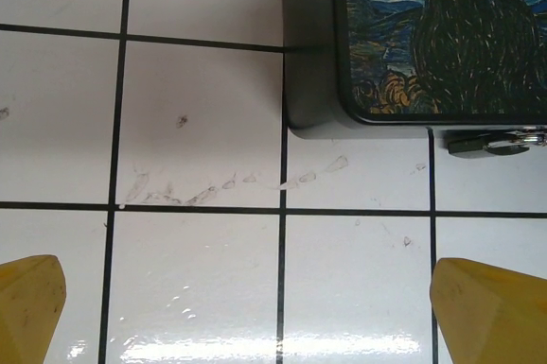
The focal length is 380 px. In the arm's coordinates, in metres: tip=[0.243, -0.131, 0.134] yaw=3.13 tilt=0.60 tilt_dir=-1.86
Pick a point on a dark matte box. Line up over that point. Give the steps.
Dark matte box: at (310, 52)
Going straight down, the gripper lands at: (205, 222)
Offset right in the picture: about 0.046 m
Offset up in the picture: about 0.086 m
Picture right, in the arm's axes = (cos(yaw), sin(yaw)) = (cos(3.13), sin(3.13)) = (-1.000, 0.012)
Picture up, in the arm's axes = (-sin(yaw), cos(yaw)) = (-0.012, -1.000)
Move = offset right * picture right + offset up * picture up = 0.046 * (-1.000, 0.012) + 0.086 * (-0.012, -1.000) = (-0.047, -0.085) m
Goal = tip + move = (0.243, -0.131) + (-0.047, -0.085) = (0.196, -0.216) m
Length of the move = sqrt((-0.047)^2 + (-0.085)^2) = 0.097 m
Lined up to begin with (within 0.02 m)? 0.097 >= 0.02, so no
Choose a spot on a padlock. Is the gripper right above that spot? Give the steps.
Padlock: at (498, 141)
Going straight down, the gripper lands at: (205, 222)
Offset right in the picture: about 0.156 m
Offset up in the picture: about 0.045 m
Picture right, in the arm's axes = (cos(yaw), sin(yaw)) = (cos(3.13), sin(3.13)) = (-1.000, 0.012)
Picture up, in the arm's axes = (-sin(yaw), cos(yaw)) = (-0.012, -1.000)
Move = offset right * picture right + offset up * picture up = 0.156 * (-1.000, 0.012) + 0.045 * (-0.012, -1.000) = (-0.157, -0.043) m
Goal = tip + move = (0.243, -0.131) + (-0.157, -0.043) = (0.086, -0.174) m
Length of the move = sqrt((-0.157)^2 + (-0.043)^2) = 0.163 m
Lined up (within 0.02 m)? 0.163 >= 0.02, so no
